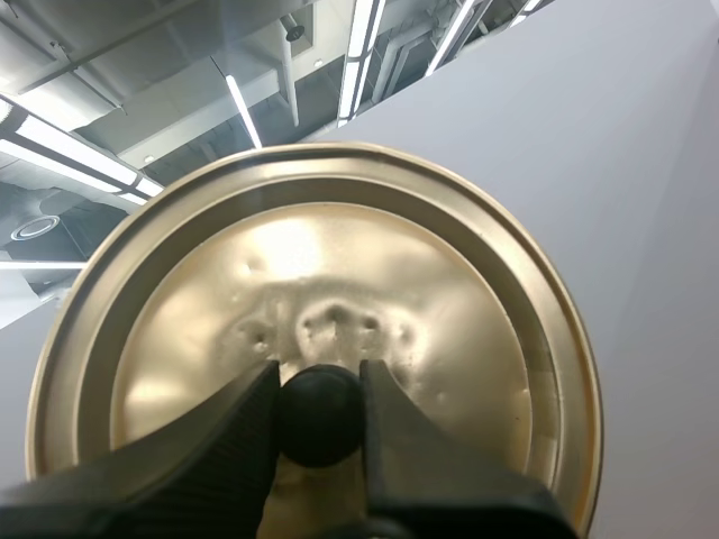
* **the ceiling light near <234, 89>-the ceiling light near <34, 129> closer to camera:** the ceiling light near <34, 129>
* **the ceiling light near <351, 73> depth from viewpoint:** 319.3 cm
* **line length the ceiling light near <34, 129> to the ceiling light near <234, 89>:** 151.7 cm
